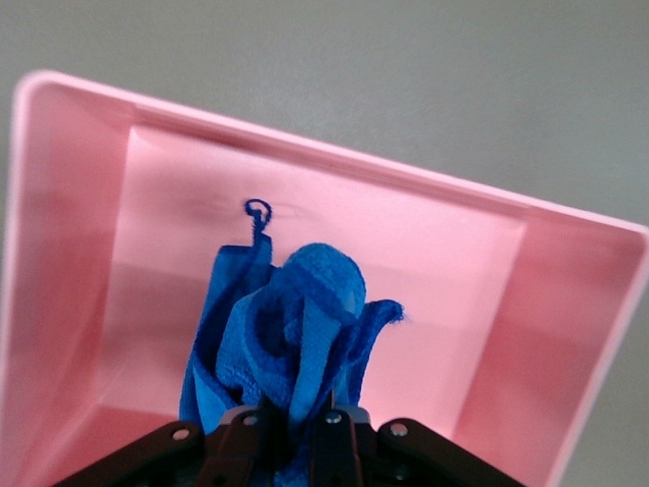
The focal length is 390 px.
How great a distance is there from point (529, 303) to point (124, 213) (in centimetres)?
29.5

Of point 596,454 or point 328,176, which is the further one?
point 596,454

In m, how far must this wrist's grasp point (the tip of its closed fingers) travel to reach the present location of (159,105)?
0.14

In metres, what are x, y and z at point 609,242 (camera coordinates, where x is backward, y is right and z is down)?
(-0.230, 0.168, -0.001)

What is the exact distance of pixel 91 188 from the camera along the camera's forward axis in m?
0.23

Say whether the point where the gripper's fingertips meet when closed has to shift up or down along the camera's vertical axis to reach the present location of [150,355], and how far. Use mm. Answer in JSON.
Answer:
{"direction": "down", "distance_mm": 24}

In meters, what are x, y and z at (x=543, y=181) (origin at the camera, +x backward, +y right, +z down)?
(-0.296, 0.164, -0.049)

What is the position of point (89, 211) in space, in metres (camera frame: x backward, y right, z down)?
(-0.237, -0.144, -0.020)

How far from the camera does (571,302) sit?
0.25 metres

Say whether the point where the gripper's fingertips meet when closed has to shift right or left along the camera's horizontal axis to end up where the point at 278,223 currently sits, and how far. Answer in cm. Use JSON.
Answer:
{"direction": "left", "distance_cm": 2.4}

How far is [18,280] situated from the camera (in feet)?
0.61

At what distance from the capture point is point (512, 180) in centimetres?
29.3

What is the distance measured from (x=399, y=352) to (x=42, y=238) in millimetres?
252

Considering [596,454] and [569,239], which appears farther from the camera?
[596,454]

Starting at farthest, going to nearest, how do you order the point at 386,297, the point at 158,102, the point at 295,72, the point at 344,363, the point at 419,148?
the point at 386,297 → the point at 419,148 → the point at 295,72 → the point at 158,102 → the point at 344,363

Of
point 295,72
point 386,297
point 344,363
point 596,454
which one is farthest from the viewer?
point 596,454

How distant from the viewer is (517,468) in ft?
0.88

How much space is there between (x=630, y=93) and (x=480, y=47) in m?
0.12

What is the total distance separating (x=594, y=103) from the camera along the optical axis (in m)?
0.29

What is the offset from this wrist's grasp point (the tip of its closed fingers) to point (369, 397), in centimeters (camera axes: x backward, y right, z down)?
(-16.0, 4.6, 6.6)

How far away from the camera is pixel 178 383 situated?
0.30m

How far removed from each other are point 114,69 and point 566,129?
1.037 ft

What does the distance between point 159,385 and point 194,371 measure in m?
0.16

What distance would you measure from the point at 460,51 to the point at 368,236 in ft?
0.47

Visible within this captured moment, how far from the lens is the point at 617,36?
0.28 m

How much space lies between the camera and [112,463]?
0.10m

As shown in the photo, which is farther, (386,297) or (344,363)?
(386,297)
